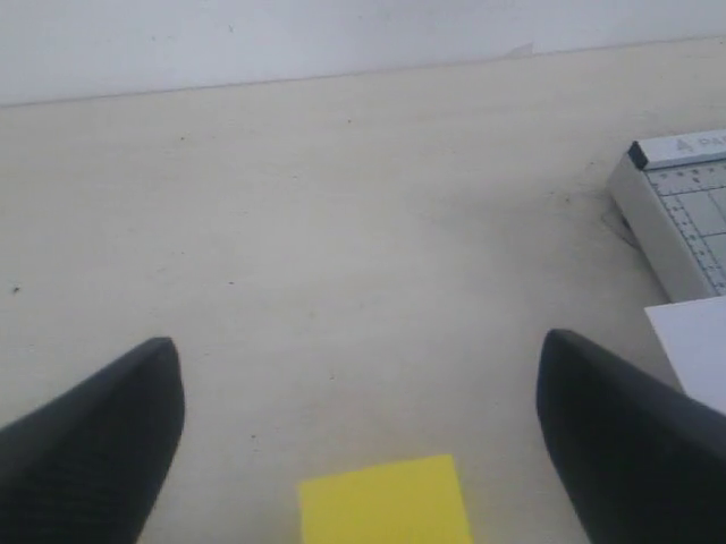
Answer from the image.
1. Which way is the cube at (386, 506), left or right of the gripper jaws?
right
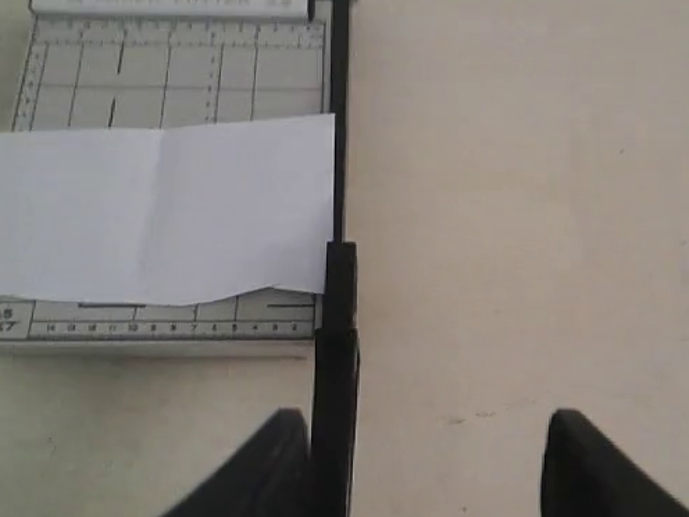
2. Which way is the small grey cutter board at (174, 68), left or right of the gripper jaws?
left
